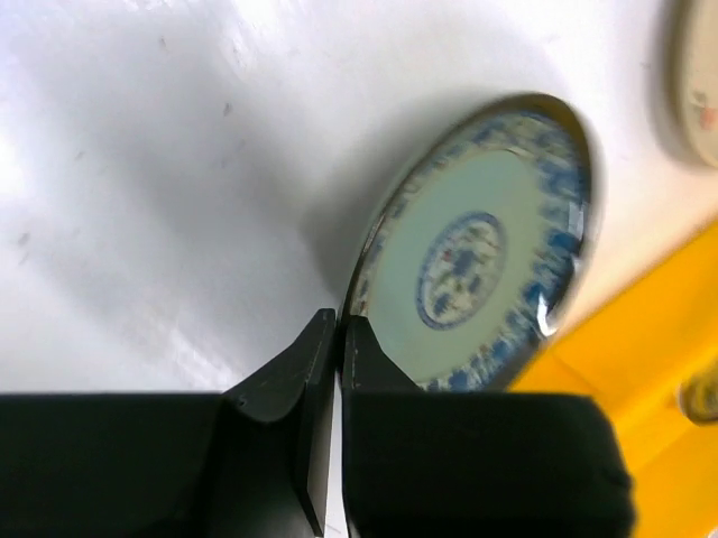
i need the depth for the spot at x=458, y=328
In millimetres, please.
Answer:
209mm.
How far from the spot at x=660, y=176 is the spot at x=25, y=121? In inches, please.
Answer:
10.8in.
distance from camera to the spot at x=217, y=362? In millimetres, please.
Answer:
178mm.
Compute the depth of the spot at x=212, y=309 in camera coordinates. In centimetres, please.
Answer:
16.7cm.
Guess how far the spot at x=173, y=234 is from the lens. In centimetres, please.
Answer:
15.0cm.
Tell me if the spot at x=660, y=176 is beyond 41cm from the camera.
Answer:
No.
